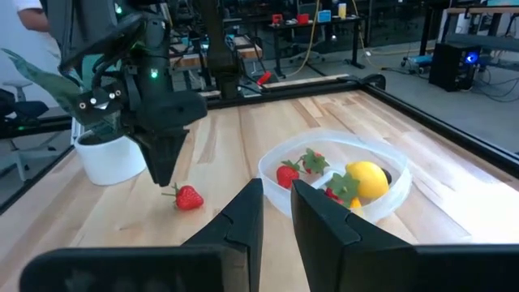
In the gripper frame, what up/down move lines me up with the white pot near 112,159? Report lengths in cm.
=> down by 11.2cm
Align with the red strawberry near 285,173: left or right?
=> right
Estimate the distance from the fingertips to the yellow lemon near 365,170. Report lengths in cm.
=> about 24.3cm
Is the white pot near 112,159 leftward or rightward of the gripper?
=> left
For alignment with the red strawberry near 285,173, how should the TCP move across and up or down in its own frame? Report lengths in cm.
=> right by 2.6cm; down by 10.8cm
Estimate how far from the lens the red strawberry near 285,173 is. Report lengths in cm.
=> about 36.5cm
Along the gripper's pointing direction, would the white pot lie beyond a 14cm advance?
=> yes
